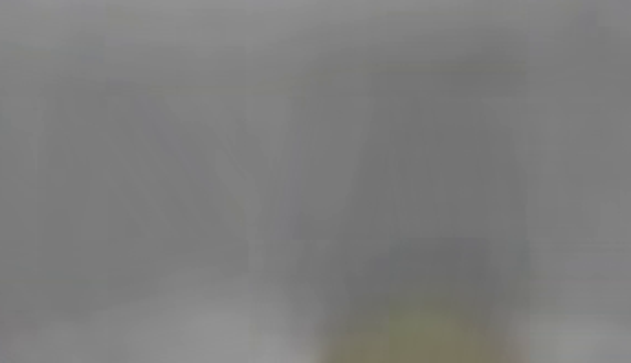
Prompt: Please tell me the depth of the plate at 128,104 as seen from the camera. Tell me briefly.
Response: The distance between the lens and the plate at 128,104 is 262 millimetres.

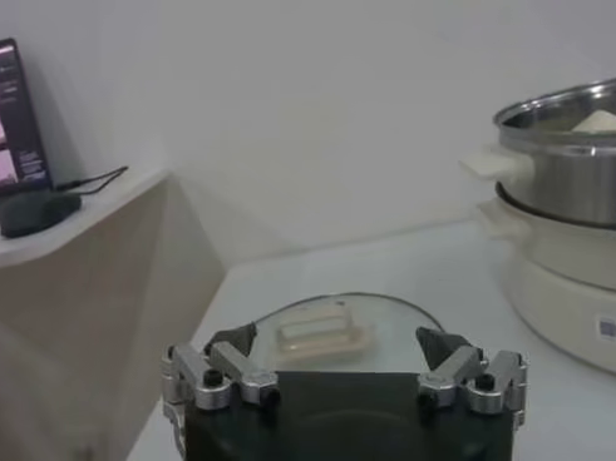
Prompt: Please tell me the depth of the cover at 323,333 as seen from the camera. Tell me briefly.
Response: The distance between the lens and the cover at 323,333 is 437 millimetres.

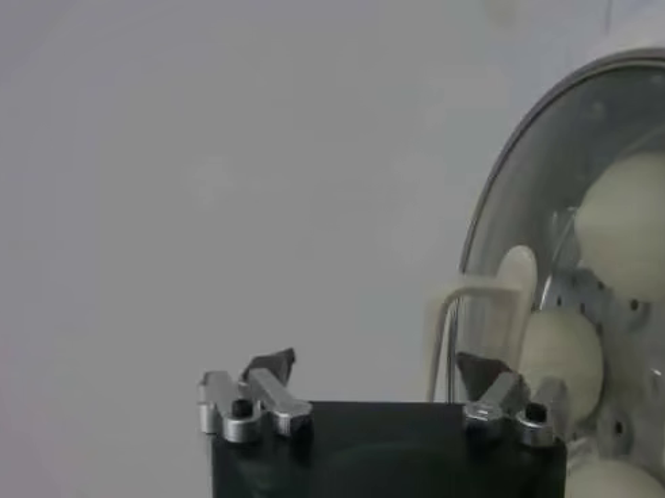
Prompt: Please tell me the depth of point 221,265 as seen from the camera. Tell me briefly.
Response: The distance between the lens and point 221,265 is 516 millimetres.

